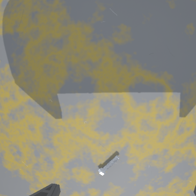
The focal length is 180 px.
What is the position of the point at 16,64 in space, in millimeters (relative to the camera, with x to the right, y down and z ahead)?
(-66, -27, 139)

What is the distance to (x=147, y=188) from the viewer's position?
0.528 ft

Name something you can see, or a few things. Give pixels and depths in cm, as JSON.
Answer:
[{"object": "bolt", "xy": [108, 165], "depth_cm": 15.1}]

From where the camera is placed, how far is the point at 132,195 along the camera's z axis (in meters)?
0.164

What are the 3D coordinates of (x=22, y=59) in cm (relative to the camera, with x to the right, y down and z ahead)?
(-6.0, -3.1, 13.7)

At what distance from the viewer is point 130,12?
123mm

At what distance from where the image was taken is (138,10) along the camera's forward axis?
12.3 centimetres

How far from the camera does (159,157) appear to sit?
0.496 feet

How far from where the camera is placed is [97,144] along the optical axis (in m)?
0.152

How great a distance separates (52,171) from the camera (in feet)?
0.533

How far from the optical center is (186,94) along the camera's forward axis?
13.6cm

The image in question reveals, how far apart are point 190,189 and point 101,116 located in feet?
0.410
